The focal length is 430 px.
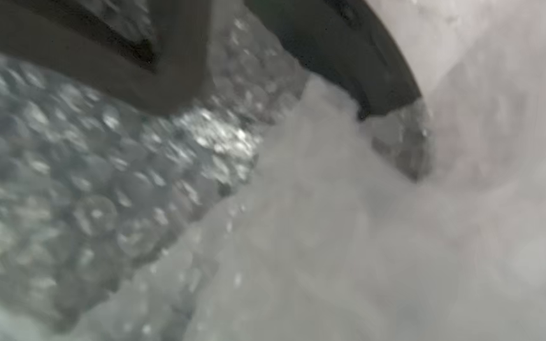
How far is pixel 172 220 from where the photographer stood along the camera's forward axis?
11.6 cm

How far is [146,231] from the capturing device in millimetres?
113

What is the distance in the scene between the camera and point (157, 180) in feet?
0.373

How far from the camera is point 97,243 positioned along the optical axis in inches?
4.22

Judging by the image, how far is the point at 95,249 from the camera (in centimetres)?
10.7

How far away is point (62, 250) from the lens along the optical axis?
0.104 m

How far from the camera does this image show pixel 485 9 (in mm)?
167

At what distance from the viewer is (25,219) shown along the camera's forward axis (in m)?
0.101
